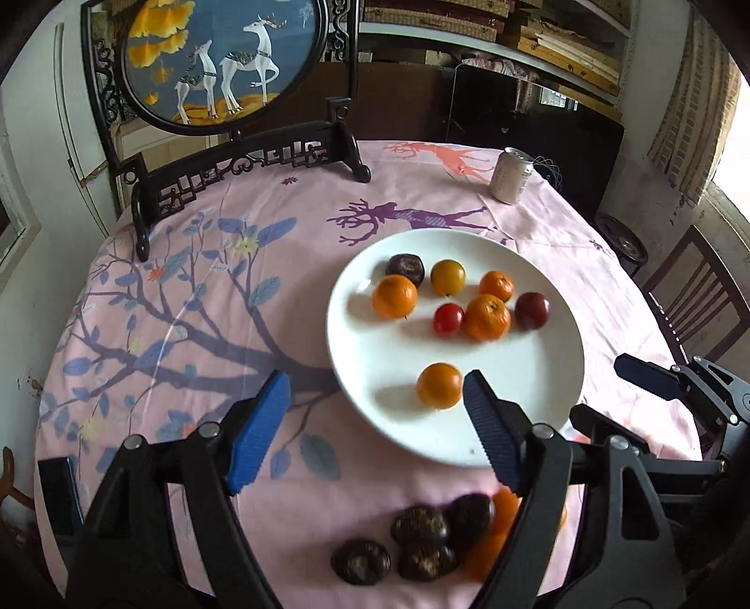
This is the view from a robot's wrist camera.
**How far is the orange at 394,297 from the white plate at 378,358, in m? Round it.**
0.06

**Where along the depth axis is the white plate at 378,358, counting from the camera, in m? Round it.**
0.25

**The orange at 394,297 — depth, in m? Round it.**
0.25

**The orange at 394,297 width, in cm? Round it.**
4

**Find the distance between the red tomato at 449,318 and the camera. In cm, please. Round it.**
25

